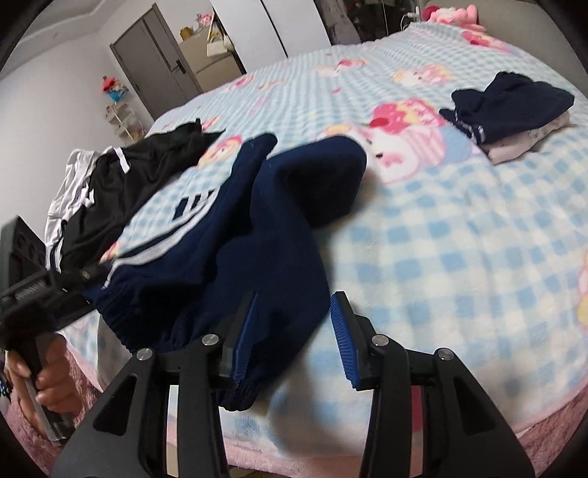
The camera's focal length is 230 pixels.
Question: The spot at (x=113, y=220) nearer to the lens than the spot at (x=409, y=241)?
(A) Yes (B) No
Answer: (B) No

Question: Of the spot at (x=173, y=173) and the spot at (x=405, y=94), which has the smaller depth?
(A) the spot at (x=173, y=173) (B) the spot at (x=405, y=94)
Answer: (B) the spot at (x=405, y=94)

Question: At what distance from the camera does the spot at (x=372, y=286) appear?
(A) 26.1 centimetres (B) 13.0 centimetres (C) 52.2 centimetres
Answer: (B) 13.0 centimetres

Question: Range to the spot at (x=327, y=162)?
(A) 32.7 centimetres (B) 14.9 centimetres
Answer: (B) 14.9 centimetres

